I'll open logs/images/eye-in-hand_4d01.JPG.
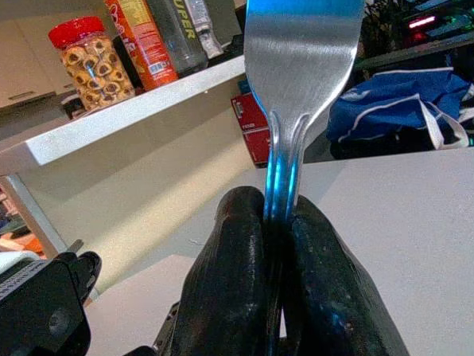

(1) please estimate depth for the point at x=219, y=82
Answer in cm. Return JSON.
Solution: {"value_cm": 62.1}
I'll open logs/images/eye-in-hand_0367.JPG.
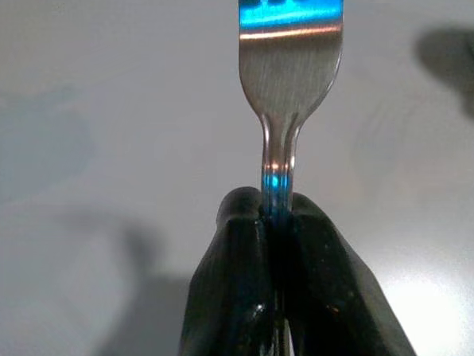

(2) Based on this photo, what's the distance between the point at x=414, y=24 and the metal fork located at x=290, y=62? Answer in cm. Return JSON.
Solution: {"value_cm": 20.4}
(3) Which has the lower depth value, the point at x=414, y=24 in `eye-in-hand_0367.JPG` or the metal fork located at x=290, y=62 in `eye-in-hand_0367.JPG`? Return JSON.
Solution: {"value": "metal fork located at x=290, y=62 in `eye-in-hand_0367.JPG`"}
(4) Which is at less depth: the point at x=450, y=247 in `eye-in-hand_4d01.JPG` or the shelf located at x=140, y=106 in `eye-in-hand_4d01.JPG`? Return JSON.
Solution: {"value": "point at x=450, y=247 in `eye-in-hand_4d01.JPG`"}
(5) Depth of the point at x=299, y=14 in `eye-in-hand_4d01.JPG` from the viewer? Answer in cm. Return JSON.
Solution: {"value_cm": 9.5}
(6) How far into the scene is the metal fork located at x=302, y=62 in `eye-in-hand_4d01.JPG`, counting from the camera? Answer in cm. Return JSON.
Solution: {"value_cm": 9.4}
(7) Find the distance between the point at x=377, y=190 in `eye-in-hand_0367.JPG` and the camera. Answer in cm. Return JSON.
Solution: {"value_cm": 16.2}
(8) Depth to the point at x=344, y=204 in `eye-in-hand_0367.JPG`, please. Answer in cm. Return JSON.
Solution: {"value_cm": 15.7}
